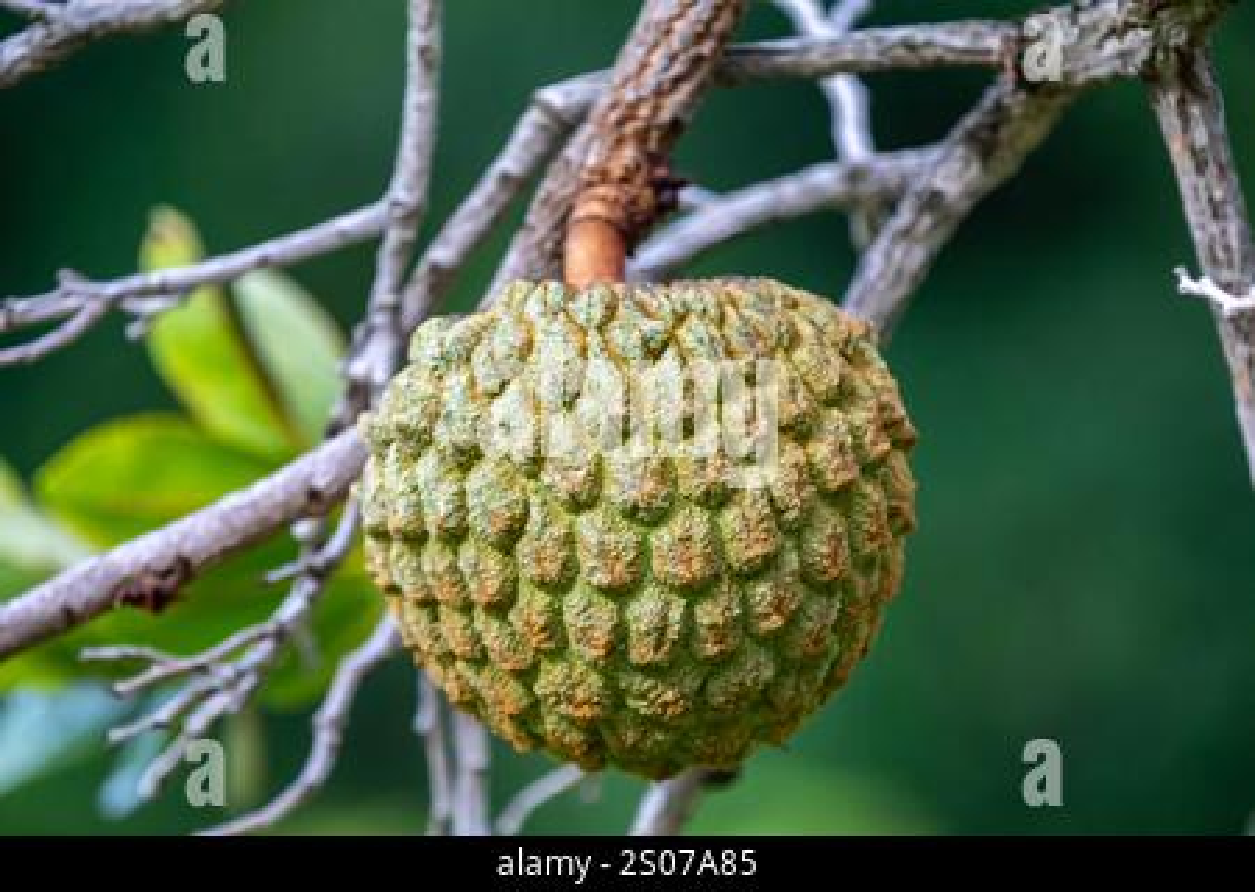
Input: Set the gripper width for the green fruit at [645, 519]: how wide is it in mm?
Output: About 100 millimetres.
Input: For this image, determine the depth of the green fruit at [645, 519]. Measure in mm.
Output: 585 millimetres from the camera.
